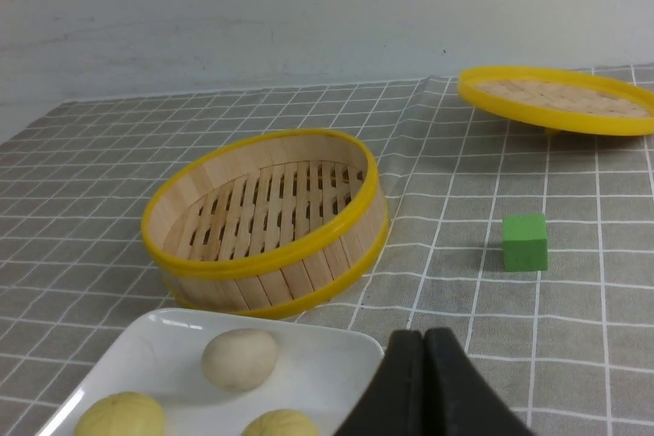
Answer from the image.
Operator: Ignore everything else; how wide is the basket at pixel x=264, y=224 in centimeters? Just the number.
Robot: 20.0
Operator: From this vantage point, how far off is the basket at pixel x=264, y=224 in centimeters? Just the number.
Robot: 54.3
